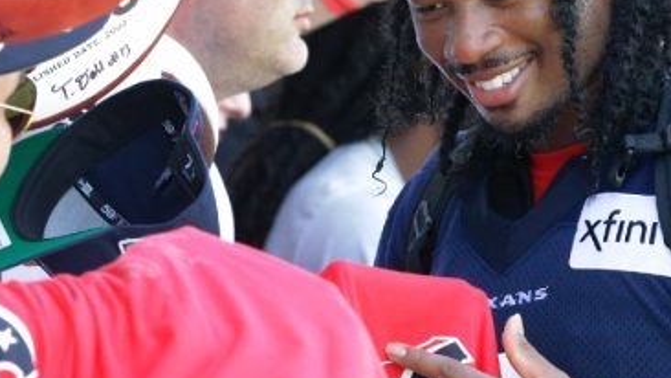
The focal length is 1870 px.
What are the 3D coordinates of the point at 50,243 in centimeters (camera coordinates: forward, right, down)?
(256, -39, 7)

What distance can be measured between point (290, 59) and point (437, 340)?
1678 millimetres

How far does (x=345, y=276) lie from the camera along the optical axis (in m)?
2.37

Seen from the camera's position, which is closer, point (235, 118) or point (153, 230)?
point (153, 230)

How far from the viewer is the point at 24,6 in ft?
6.52

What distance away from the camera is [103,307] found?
1.92m

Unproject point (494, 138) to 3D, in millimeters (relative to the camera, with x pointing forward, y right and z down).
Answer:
(2892, 245, -78)

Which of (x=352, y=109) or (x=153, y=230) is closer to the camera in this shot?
(x=153, y=230)

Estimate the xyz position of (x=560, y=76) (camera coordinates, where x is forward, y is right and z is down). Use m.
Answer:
(2.78, 0.33, -0.17)

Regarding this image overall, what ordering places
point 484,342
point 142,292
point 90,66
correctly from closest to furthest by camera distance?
point 142,292 → point 484,342 → point 90,66

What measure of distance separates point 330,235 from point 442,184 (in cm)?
113

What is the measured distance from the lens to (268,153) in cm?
458

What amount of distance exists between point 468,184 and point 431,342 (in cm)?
61

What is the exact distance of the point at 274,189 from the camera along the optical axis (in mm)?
4503

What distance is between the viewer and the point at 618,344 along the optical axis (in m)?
2.60

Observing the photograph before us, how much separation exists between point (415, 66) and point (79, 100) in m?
0.62

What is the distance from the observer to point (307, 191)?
4300 mm

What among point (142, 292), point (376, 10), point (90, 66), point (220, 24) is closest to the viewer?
point (142, 292)

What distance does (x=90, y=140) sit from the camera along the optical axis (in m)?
2.79

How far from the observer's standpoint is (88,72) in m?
2.92

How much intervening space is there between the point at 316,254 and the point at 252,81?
0.43 meters

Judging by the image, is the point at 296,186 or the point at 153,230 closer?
the point at 153,230

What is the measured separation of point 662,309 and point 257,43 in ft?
5.10
